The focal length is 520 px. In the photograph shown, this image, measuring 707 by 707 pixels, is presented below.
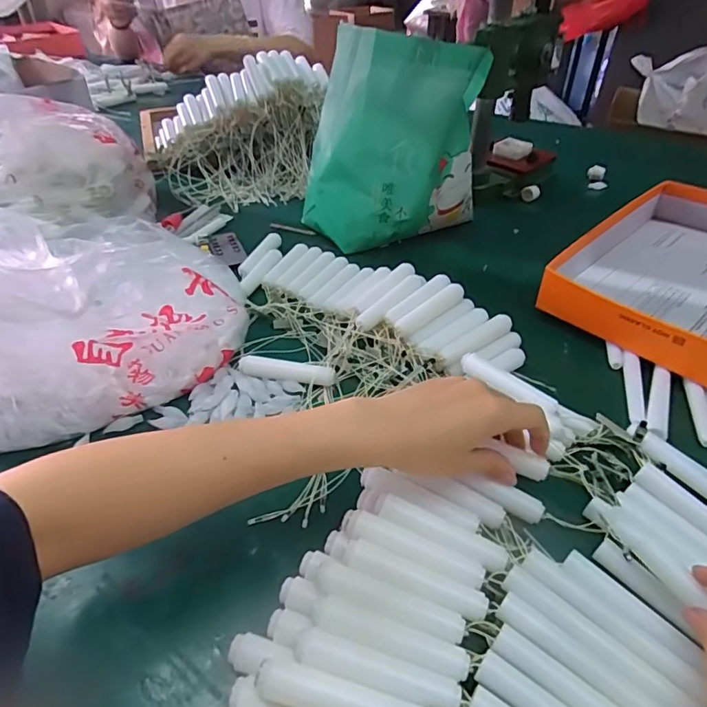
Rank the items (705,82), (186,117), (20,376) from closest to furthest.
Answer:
(20,376), (186,117), (705,82)

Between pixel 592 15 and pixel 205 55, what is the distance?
1.408m

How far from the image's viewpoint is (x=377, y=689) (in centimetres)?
26.9

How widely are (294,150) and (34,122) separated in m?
0.388

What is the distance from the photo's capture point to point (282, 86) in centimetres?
85.6

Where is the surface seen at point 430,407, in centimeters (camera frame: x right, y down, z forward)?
(5.0, 3.5, 33.6)

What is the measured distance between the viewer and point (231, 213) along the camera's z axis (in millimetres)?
794

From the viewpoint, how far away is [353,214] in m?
0.662

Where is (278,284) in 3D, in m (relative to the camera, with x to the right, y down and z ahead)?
(-0.087, -0.081, 0.604)

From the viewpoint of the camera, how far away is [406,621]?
0.974 feet

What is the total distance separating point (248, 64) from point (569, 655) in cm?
96.2

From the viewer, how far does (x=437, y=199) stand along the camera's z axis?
0.647m

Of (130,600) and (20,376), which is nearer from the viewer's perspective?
(130,600)

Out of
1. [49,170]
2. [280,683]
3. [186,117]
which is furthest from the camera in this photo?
[186,117]

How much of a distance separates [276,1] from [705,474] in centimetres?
143.0

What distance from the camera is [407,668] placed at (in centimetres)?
27.8

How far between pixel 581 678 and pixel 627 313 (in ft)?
1.018

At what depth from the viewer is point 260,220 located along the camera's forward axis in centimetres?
77.3

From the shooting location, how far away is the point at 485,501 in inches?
14.64

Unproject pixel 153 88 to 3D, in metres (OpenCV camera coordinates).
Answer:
(-0.507, -0.671, 1.311)

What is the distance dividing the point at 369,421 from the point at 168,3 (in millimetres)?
1592

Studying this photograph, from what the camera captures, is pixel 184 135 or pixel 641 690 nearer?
pixel 641 690

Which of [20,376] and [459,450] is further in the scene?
[20,376]
